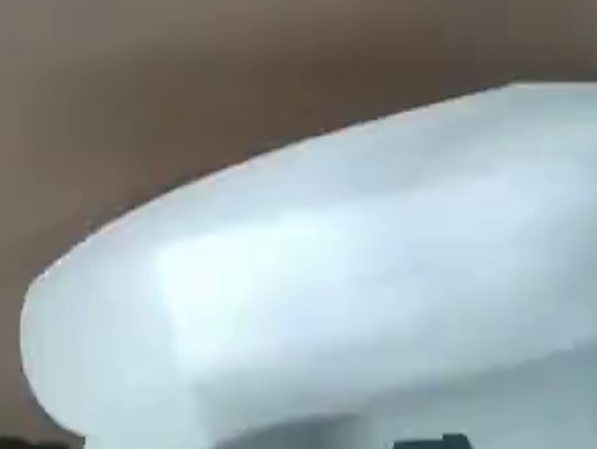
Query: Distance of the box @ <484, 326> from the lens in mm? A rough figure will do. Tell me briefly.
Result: Roughly 169 millimetres.
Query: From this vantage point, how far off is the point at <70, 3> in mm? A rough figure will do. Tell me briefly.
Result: Somewhere near 152 millimetres.
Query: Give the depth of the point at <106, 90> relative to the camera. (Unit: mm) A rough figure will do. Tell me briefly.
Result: Roughly 158 millimetres from the viewpoint.
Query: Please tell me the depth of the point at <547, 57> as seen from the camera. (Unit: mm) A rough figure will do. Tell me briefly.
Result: Looks like 156 millimetres.
